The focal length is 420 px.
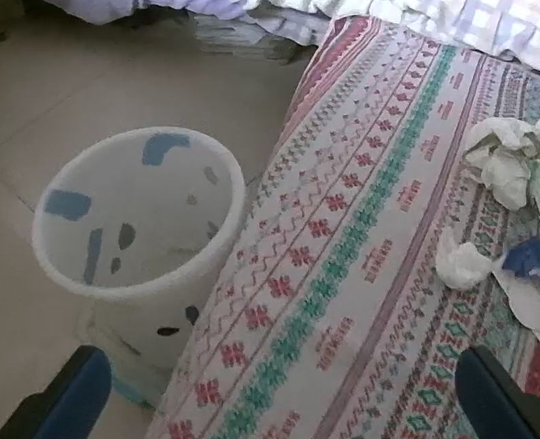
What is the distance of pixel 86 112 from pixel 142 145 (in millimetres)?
637

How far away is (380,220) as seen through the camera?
0.302 meters

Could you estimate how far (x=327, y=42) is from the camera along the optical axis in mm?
492

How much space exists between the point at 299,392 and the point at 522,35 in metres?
0.447

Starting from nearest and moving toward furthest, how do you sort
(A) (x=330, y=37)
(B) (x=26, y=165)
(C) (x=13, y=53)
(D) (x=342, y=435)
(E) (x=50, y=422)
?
1. (E) (x=50, y=422)
2. (D) (x=342, y=435)
3. (A) (x=330, y=37)
4. (B) (x=26, y=165)
5. (C) (x=13, y=53)

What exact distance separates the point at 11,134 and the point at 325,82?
2.753 ft

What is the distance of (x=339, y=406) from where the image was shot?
0.712ft

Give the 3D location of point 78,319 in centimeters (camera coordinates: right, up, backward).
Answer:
(-29.7, -15.1, -58.1)

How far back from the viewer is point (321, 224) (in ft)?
0.987

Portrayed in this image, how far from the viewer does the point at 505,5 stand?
0.391m

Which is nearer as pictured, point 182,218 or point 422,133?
point 422,133

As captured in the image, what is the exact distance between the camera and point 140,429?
475mm

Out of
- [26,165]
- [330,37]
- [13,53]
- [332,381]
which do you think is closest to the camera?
[332,381]

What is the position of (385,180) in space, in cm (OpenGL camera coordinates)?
(9.4, 3.2, -32.9)

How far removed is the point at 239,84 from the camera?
0.962 metres

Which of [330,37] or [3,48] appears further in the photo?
[3,48]

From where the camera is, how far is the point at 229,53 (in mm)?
1039

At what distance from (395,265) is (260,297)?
96 mm

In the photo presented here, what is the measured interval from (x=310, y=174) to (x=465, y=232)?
132mm

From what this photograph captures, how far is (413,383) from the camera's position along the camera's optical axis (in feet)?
0.734

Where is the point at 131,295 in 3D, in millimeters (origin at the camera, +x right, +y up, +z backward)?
(-94, -51, -269)

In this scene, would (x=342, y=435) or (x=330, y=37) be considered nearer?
(x=342, y=435)

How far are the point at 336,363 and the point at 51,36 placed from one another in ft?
4.808
